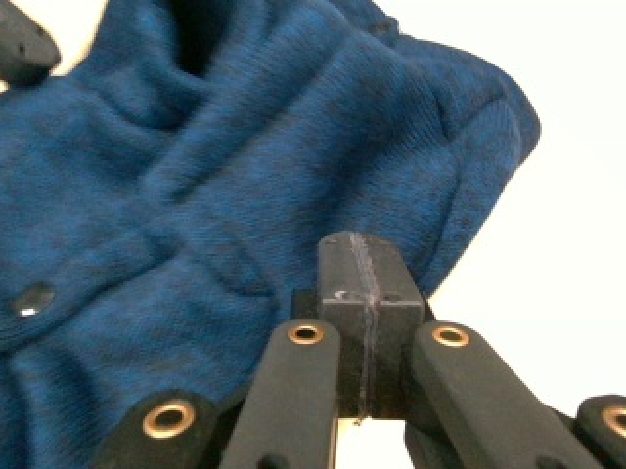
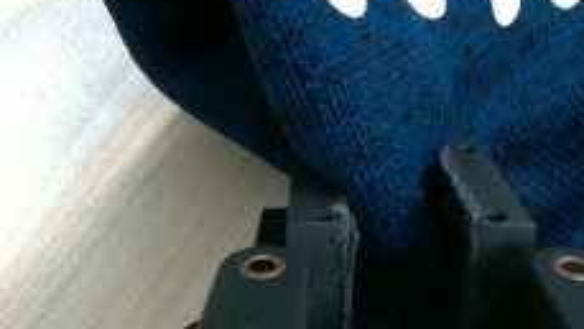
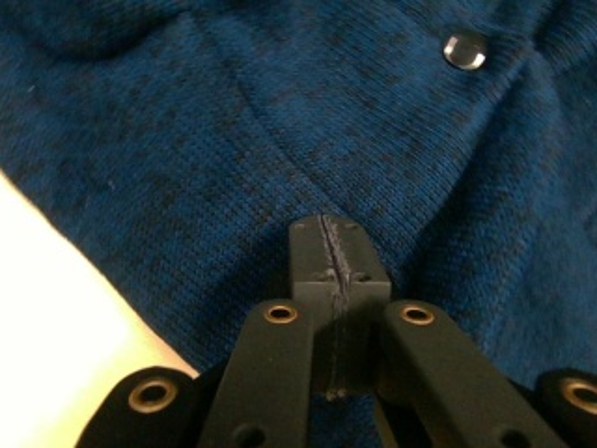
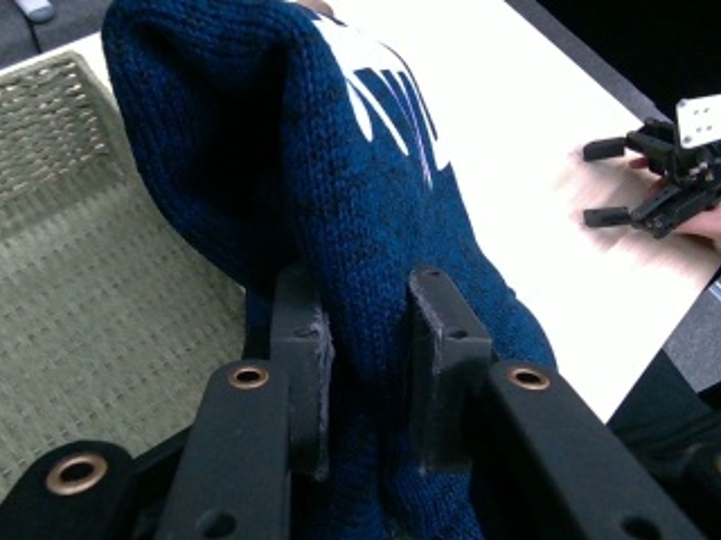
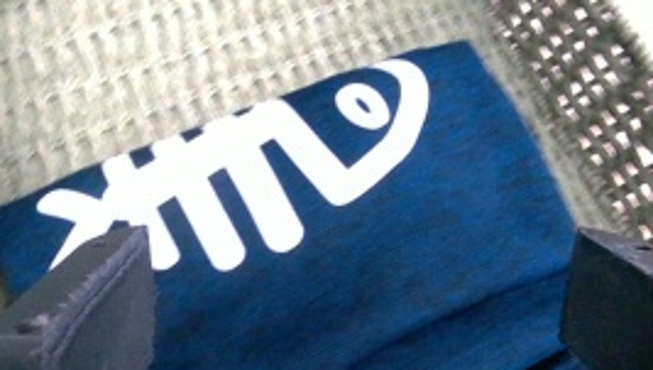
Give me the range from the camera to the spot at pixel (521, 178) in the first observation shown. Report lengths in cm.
17.2

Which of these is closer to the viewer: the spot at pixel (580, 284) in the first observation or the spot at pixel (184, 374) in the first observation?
spot at pixel (184, 374) in the first observation

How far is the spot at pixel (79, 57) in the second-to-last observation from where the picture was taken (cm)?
32.1

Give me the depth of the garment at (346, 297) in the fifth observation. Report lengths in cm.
20.0

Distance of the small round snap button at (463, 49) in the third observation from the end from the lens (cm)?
13.1

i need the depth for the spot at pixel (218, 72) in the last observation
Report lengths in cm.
26.2

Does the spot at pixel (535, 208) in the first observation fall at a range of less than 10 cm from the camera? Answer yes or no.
no

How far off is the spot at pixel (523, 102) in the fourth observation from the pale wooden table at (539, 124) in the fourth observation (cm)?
3.4

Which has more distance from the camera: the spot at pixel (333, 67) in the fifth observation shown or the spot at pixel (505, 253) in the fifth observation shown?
spot at pixel (333, 67) in the fifth observation shown

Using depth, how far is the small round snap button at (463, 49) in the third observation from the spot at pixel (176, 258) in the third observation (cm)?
11.0

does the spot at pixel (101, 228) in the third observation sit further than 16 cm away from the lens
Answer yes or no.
no

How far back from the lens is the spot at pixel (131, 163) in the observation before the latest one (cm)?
38.6

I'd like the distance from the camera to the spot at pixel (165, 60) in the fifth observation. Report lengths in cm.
26.1

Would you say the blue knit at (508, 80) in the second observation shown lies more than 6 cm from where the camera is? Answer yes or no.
yes

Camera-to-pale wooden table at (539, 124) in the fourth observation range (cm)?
59.0

